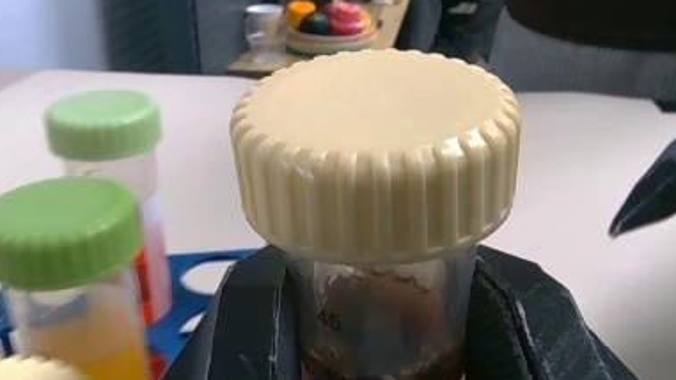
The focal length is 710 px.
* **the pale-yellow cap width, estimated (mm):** 30
